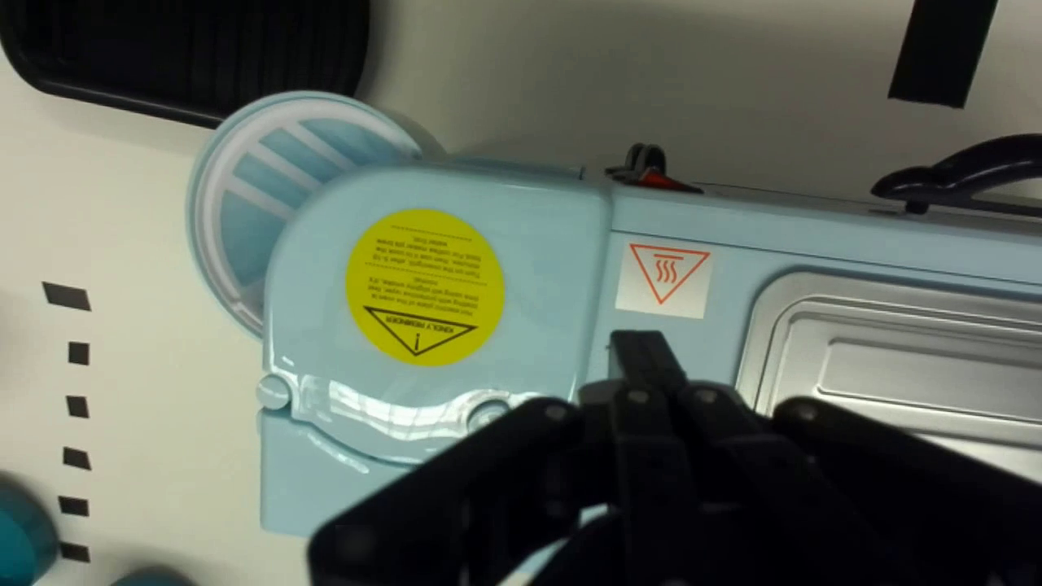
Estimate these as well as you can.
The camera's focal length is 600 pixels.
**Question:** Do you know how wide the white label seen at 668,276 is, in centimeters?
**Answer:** Approximately 3.5 cm

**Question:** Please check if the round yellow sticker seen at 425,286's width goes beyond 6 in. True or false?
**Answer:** False

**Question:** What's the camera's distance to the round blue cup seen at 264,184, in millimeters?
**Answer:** Approximately 270 mm

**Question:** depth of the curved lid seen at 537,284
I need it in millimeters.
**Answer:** Approximately 235 mm

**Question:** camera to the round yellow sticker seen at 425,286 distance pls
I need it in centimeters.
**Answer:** Approximately 23.9 cm

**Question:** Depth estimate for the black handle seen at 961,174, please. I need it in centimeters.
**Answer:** Approximately 23.5 cm

